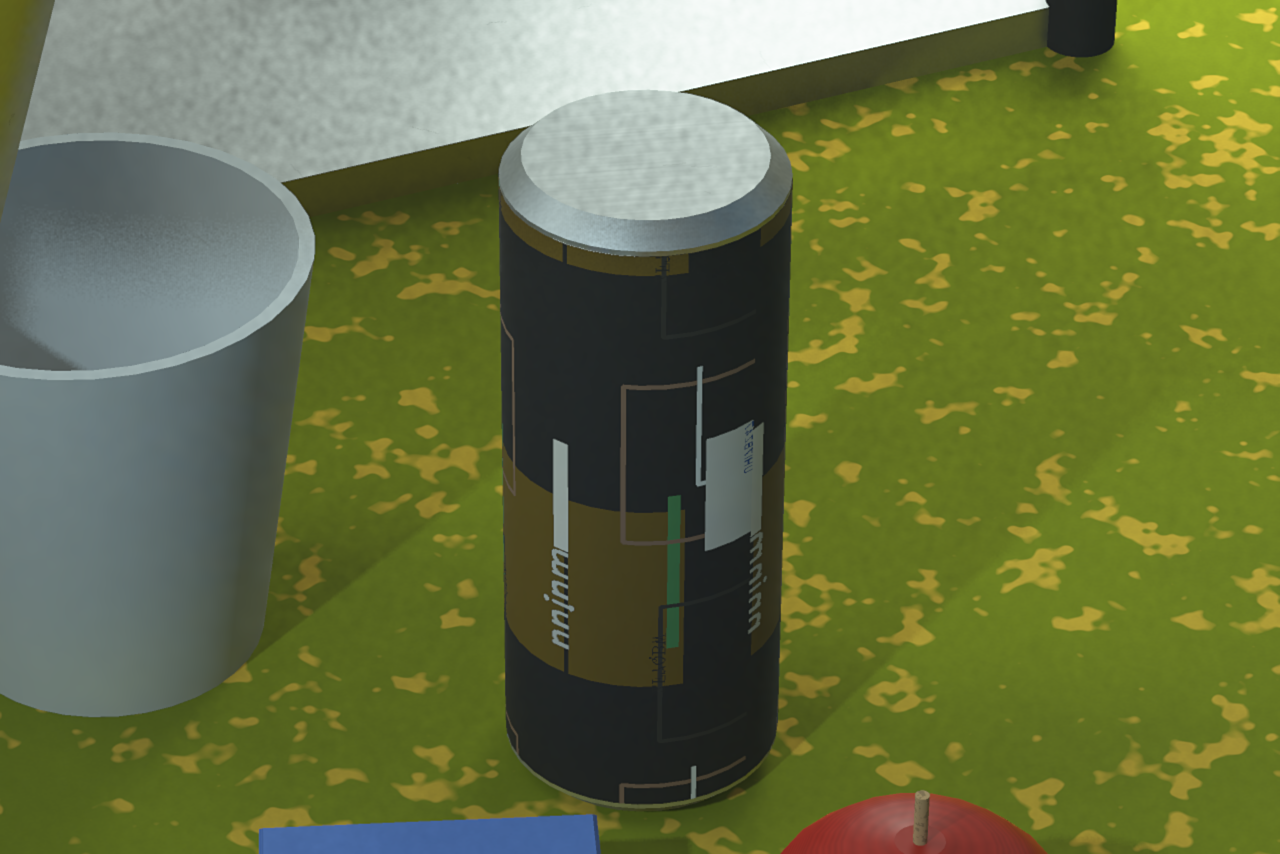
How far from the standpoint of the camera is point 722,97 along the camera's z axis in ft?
3.714

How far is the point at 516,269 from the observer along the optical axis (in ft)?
2.840

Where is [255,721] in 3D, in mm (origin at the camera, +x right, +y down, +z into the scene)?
(-76, 58, 947)

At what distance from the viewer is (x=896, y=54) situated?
1147 millimetres

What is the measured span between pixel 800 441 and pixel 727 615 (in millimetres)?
133

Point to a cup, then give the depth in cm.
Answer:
(150, 446), 90.2 cm

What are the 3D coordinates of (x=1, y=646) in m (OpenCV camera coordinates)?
(-0.125, 0.043, 0.942)

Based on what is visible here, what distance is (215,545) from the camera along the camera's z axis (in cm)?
92.9

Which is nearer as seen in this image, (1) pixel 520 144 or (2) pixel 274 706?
(1) pixel 520 144

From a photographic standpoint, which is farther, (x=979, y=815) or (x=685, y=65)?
(x=685, y=65)

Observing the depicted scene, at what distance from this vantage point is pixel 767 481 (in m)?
0.892

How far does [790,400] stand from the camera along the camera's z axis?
3.413 ft

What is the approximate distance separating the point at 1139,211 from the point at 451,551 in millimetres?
203

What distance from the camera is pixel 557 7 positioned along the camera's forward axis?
1.158m

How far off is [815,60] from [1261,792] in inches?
10.69

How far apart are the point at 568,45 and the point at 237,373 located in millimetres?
259

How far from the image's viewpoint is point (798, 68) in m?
1.137

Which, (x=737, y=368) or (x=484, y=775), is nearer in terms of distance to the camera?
(x=737, y=368)
